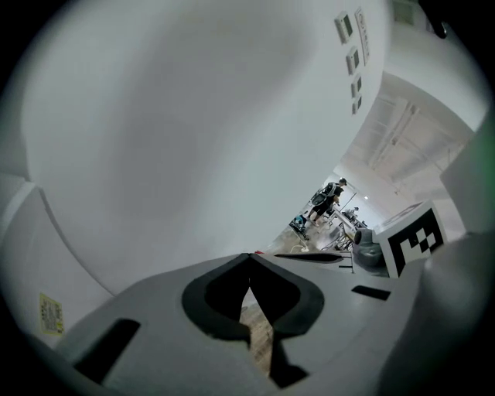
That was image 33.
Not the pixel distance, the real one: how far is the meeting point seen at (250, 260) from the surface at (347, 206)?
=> ~631.1 cm
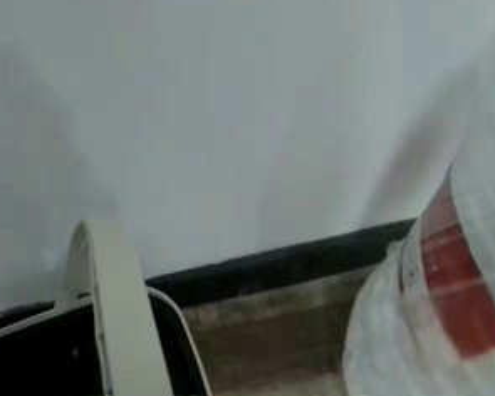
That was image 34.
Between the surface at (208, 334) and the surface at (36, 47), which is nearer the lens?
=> the surface at (36, 47)
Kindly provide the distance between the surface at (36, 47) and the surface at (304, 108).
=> ~19.0 cm
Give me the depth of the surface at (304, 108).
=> ~21.5 cm
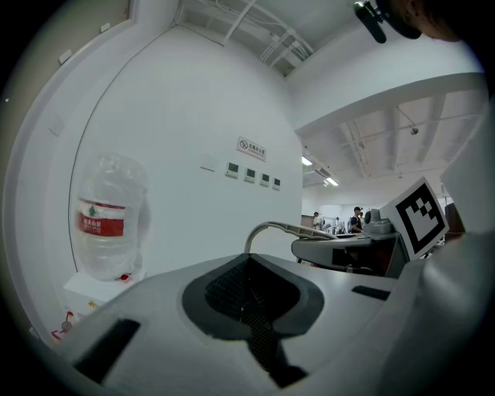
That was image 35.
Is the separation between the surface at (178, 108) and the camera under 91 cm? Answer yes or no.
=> yes
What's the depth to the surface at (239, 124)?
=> ~78.0 cm
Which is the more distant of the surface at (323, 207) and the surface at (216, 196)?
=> the surface at (323, 207)
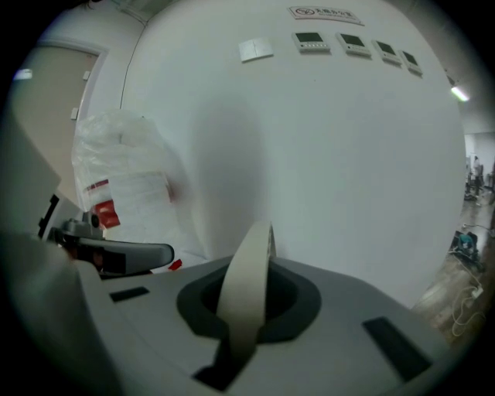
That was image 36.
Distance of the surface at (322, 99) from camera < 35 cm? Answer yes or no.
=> yes
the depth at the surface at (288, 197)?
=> ~25.7 cm
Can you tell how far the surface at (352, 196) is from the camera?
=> ~21.5 cm
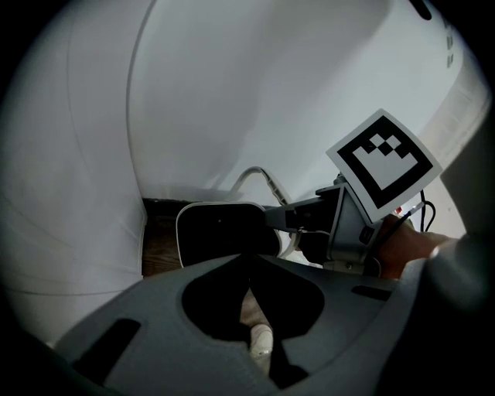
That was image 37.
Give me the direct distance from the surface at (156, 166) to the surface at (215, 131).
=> ~15.1 cm
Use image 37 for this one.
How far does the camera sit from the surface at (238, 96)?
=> ~15.2 cm
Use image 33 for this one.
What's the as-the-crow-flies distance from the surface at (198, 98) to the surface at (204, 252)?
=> ~47.9 cm
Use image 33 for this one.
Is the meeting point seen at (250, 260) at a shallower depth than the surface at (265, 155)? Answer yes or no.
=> yes
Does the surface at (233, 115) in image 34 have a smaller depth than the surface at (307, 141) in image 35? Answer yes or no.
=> yes
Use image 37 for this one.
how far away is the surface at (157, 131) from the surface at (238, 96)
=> ~15.0 cm
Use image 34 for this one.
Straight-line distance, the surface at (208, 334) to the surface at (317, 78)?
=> ~33.5 cm
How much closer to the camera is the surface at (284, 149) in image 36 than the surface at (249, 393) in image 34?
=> 5.9 cm
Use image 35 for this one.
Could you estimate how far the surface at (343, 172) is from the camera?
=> ~455.0 cm
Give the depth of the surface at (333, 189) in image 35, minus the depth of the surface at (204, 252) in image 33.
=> 462.6 cm
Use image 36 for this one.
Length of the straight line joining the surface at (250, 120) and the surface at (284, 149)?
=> ~10.5 cm
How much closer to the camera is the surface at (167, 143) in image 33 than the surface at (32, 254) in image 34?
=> 5.7 cm
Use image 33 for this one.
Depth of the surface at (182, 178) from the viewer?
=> ~19.6 cm
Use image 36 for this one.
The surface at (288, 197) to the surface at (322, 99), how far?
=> ~23.7 cm
